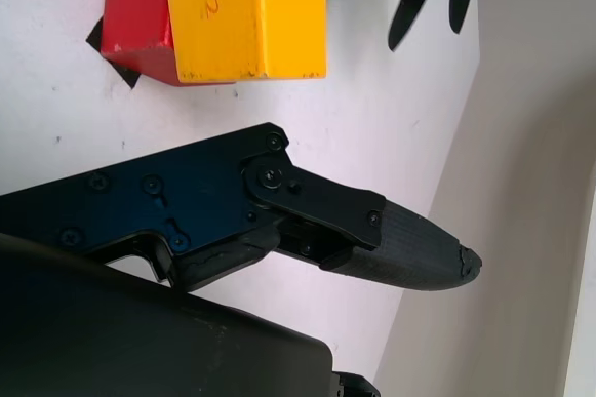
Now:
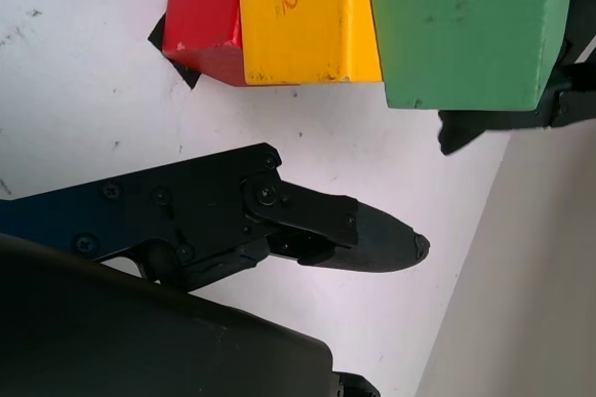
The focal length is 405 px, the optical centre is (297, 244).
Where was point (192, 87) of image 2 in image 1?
[132, 87]
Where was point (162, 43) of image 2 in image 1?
[100, 45]
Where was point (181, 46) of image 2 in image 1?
[117, 48]
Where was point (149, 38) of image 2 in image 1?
[87, 40]
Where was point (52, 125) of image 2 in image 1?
out of view
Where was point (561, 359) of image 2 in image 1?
[509, 341]
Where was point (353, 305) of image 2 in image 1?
[305, 295]
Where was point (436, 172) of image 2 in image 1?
[382, 168]
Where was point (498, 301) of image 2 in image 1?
[449, 290]
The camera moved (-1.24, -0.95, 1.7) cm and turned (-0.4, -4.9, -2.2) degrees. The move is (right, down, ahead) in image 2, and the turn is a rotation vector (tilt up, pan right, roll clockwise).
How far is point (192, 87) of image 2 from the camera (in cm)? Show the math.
In image 1: (132, 87)
Lens distortion: small
With the camera's turn undone = (132, 87) rotated by (0.4, 4.9, 2.2) degrees = (177, 83)
Disparity in x = 177 − 192 = -15 px
Pixels from centre = 177 − 297 = -120 px
Depth = (focal length × move right − pixels from centre × move ahead) / disparity = (405 × (-1.24) − (-120) × 1.7) / (-15) = (-502.2 − (-204)) / (-15) = -298.2 / (-15) = 19.9 cm
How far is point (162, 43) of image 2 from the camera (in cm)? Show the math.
In image 1: (100, 45)
Lens distortion: small
With the camera's turn undone = (100, 45) rotated by (0.4, 4.9, 2.2) degrees = (148, 42)
Disparity in x = 148 − 162 = -14 px
Pixels from centre = 148 − 297 = -149 px
Depth = (focal length × move right − pixels from centre × move ahead) / disparity = (405 × (-1.24) − (-149) × 1.7) / (-14) = (-502.2 − (-253.3)) / (-14) = -248.9 / (-14) = 17.8 cm
